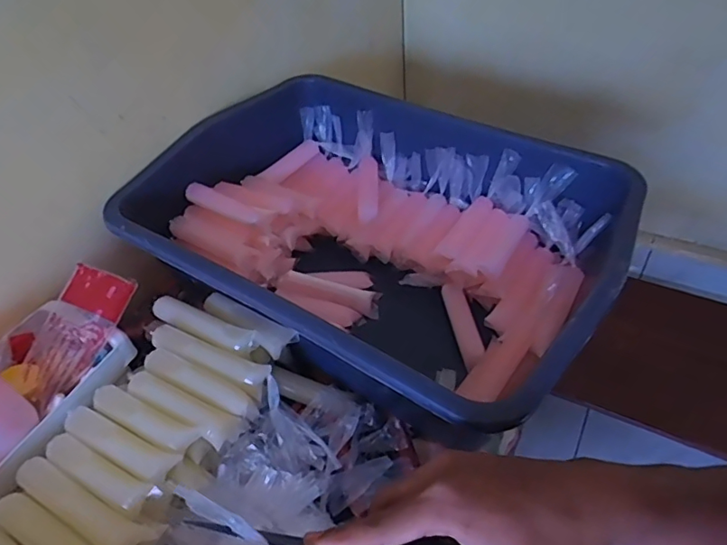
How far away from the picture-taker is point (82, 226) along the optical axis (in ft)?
1.848

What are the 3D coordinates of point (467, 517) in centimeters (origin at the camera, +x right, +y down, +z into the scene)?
(5.9, 13.8, 29.7)

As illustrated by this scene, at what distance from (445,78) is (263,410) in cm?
85.5

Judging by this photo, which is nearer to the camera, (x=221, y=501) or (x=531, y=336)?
(x=221, y=501)

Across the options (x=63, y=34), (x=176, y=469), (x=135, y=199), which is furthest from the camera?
(x=135, y=199)

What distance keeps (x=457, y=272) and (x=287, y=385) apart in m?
0.225

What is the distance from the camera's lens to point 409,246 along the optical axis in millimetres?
634

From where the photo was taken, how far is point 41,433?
1.457ft

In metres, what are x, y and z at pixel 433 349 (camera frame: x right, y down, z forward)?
(0.077, 0.085, 0.582)

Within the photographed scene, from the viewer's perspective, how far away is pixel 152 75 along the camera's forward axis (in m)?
0.576

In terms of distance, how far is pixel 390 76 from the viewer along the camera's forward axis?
3.768ft

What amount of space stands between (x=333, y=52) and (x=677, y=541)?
3.342ft

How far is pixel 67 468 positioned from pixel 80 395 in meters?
0.068

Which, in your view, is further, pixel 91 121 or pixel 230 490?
pixel 91 121

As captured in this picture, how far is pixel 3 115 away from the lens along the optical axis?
487 mm

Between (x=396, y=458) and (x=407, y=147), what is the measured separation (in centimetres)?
38.2

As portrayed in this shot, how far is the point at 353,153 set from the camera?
28.87 inches

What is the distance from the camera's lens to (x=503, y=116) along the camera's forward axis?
1.091m

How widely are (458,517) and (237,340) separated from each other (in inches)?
11.12

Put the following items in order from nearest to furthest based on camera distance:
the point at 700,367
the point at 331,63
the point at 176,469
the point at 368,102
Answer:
the point at 176,469 → the point at 368,102 → the point at 700,367 → the point at 331,63

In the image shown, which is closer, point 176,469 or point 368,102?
point 176,469

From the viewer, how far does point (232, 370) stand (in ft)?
1.582

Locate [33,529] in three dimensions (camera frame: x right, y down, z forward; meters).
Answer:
(-0.249, 0.194, 0.397)
